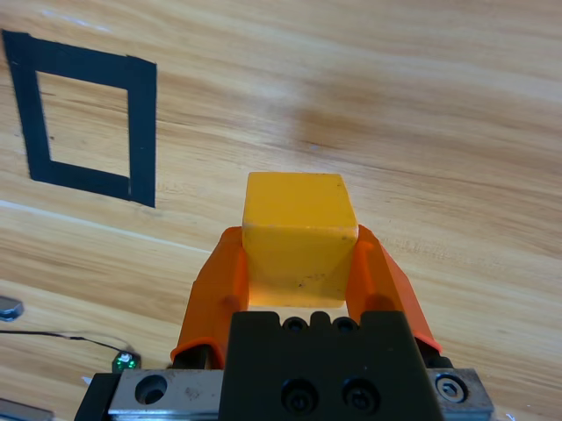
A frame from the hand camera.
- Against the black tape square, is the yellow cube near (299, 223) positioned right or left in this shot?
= right
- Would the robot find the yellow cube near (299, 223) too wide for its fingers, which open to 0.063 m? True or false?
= False.
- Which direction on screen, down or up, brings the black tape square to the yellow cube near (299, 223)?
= down
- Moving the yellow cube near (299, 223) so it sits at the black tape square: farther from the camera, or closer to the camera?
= farther
